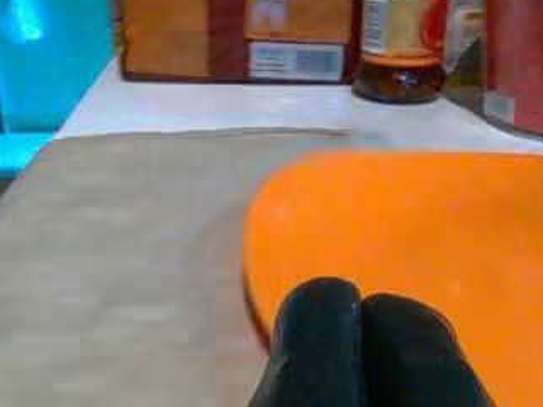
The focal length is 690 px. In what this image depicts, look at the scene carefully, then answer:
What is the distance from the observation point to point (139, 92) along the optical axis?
48.2 cm

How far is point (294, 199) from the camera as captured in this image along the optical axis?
10.35 inches

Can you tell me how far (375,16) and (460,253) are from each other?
24.5 cm

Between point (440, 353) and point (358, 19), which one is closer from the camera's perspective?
point (440, 353)

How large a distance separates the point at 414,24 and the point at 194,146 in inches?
6.62

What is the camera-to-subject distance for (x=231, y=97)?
1.557ft

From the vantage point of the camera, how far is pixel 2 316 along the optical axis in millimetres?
217

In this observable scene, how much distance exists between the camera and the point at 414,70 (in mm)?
446

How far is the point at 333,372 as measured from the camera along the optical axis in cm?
7.5

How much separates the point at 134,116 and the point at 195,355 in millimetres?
260

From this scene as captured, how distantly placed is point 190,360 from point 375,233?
3.51 inches

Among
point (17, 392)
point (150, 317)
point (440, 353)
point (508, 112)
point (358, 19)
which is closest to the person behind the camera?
point (440, 353)

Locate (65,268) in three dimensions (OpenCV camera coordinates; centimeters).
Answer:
(-7.2, 2.3, 24.4)

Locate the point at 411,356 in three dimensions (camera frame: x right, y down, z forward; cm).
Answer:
(1.6, 1.8, 7.8)

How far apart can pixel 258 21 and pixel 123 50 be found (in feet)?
0.33

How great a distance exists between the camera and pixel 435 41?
444mm

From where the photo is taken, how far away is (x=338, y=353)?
79mm

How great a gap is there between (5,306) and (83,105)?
0.25m

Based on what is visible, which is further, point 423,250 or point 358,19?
point 358,19

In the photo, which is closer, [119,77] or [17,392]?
[17,392]

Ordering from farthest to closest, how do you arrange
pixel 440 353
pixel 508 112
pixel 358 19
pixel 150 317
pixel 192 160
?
pixel 358 19
pixel 508 112
pixel 192 160
pixel 150 317
pixel 440 353

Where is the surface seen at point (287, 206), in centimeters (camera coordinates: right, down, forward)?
(0.6, 0.1, 25.7)

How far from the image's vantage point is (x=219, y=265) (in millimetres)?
246
